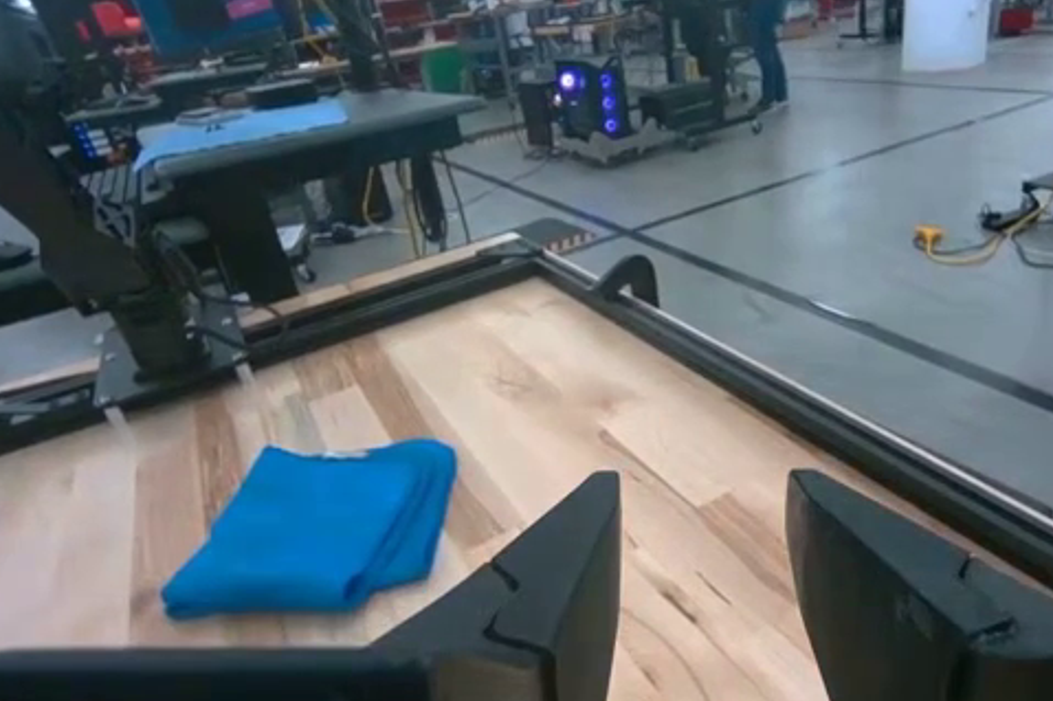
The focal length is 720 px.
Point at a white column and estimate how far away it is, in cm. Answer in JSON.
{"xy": [944, 25], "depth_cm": 552.2}
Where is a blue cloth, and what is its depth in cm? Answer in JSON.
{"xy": [322, 537], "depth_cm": 42.8}
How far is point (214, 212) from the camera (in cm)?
94.3
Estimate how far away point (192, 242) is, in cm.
94.7
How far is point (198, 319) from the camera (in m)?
0.688
